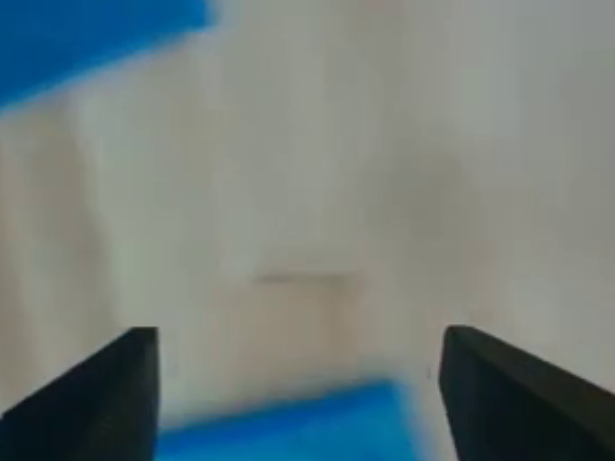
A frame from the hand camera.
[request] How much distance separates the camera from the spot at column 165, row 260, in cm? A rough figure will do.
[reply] 24 cm
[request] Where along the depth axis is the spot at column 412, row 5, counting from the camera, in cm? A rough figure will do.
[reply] 20 cm
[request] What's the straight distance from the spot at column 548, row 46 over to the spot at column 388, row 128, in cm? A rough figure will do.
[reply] 5 cm
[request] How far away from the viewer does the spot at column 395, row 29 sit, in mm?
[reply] 204 mm
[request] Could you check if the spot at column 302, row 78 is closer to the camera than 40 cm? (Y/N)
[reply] Y
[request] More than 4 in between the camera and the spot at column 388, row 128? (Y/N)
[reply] Y
